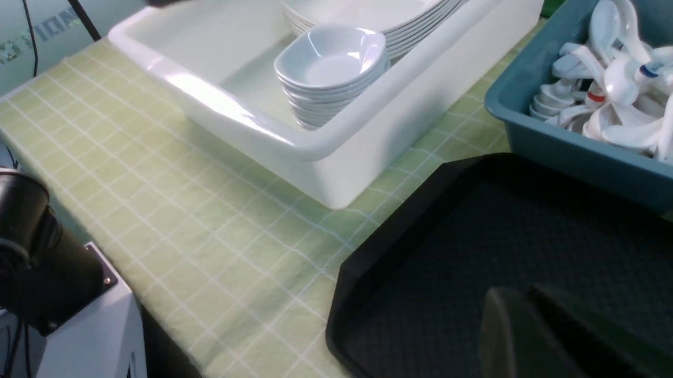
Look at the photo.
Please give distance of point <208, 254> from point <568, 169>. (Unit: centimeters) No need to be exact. Around 41 centimeters.
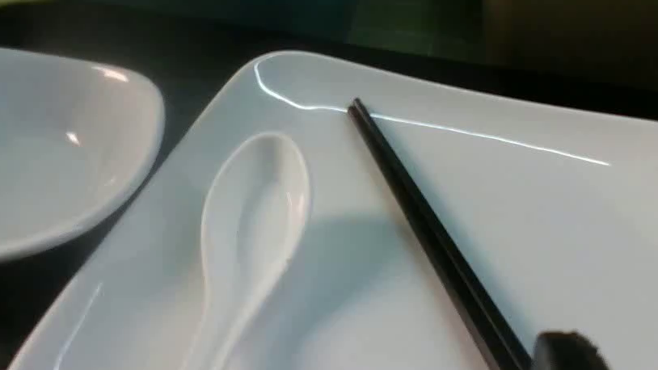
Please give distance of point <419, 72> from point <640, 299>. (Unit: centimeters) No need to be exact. Around 17 centimeters.
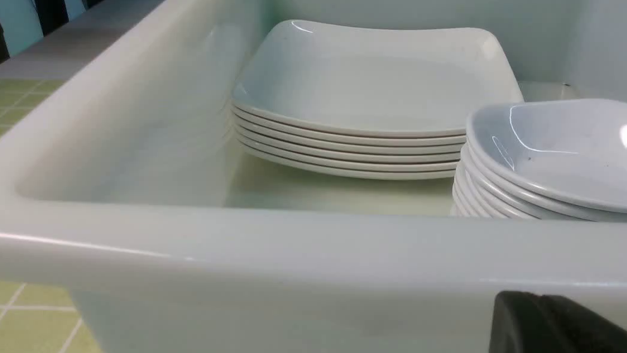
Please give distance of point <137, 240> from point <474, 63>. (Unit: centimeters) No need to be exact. Around 44 centimeters.
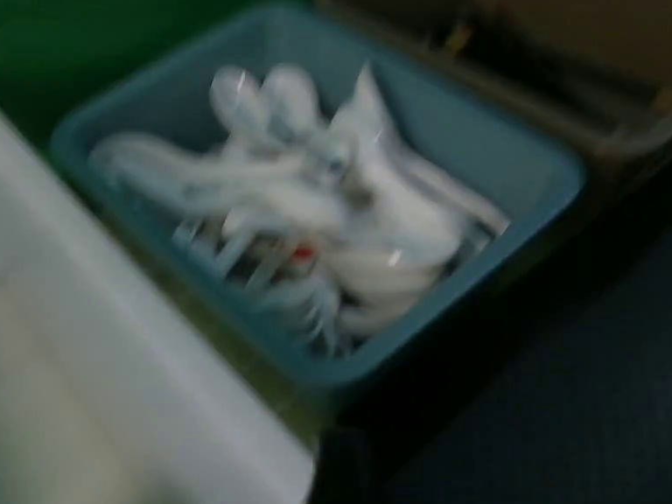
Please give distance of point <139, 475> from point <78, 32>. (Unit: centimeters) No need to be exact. Around 33 centimeters.
